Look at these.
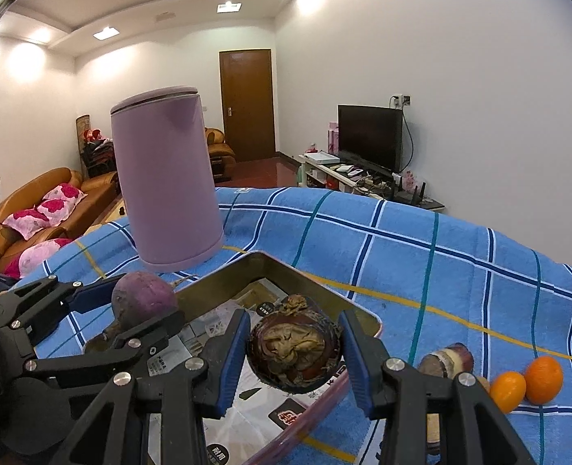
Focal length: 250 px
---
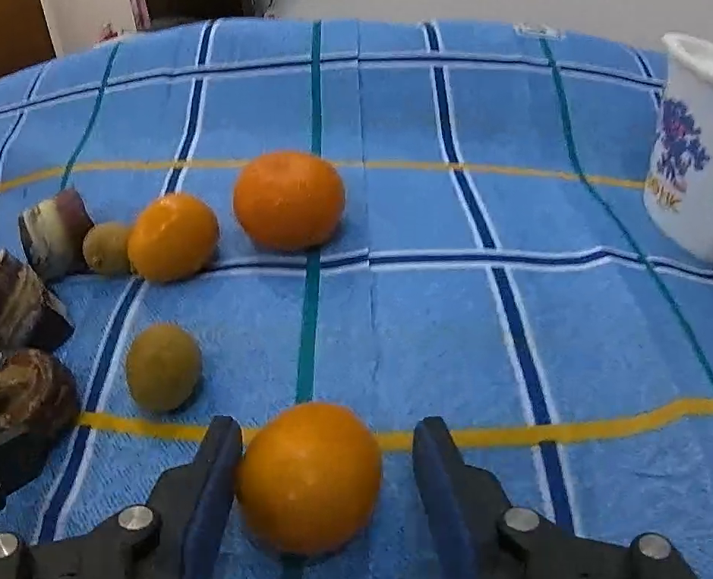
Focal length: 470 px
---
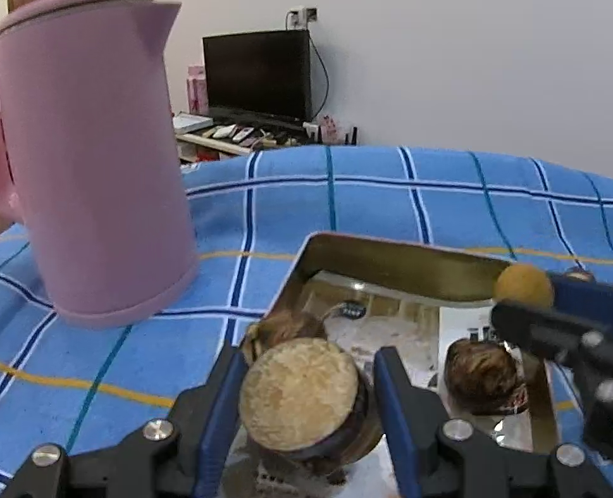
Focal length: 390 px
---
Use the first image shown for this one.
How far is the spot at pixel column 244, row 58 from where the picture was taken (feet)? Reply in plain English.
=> Roughly 11.3ft.
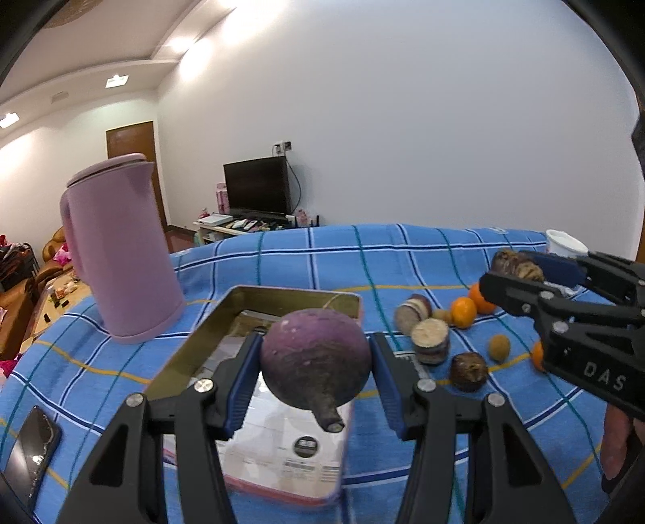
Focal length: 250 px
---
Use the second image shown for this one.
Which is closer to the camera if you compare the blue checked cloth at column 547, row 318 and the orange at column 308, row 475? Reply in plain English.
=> Going with the orange.
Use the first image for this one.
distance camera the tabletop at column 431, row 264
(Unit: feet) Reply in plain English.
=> I'd estimate 0.8ft.
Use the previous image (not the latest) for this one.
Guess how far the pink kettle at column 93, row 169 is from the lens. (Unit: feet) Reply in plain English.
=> Somewhere near 0.7ft.
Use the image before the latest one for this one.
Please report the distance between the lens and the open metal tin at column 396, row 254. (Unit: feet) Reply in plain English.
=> 0.9ft, roughly.
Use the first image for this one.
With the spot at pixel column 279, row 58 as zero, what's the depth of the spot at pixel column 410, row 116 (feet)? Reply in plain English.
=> -6.6ft, approximately.
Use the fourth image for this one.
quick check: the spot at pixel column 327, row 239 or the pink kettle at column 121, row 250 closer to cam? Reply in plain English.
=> The pink kettle at column 121, row 250.
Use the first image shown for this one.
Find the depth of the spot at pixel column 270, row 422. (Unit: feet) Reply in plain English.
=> 0.4ft from the camera.
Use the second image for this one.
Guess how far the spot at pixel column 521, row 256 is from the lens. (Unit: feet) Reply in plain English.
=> Roughly 0.6ft.
